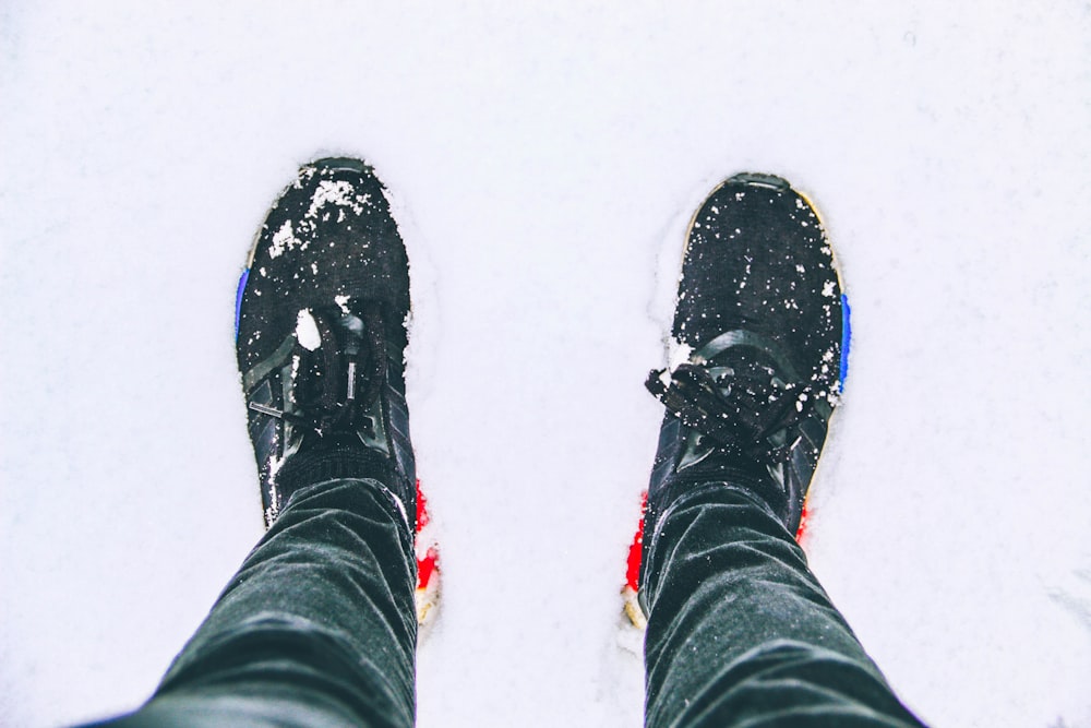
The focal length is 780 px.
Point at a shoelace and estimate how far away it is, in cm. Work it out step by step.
Pixel: (734, 404)
Endpoints: (645, 382), (800, 419)
Size in the image = √((800 − 645)² + (419 − 382)²) = 159 px
Physical size ≈ 9.2 cm
Distance from the camera = focal length × physical size ÷ size in the image = 780 × 9.2 ÷ 159 = 45.1 cm
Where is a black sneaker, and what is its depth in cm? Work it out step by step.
Pixel: (752, 350)
Endpoints: (647, 550), (775, 177)
Size in the image = √((775 − 647)² + (550 − 177)²) = 394 px
Physical size ≈ 25.5 cm
Distance from the camera = focal length × physical size ÷ size in the image = 780 × 25.5 ÷ 394 = 50.5 cm
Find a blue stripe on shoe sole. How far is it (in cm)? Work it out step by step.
Pixel: (844, 339)
Endpoints: (842, 391), (846, 296)
Size in the image = √((846 − 842)² + (391 − 296)²) = 95 px
Physical size ≈ 6.2 cm
Distance from the camera = focal length × physical size ÷ size in the image = 780 × 6.2 ÷ 95 = 50.9 cm
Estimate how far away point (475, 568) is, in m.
0.514
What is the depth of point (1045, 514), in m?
0.505
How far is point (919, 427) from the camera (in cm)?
50.5
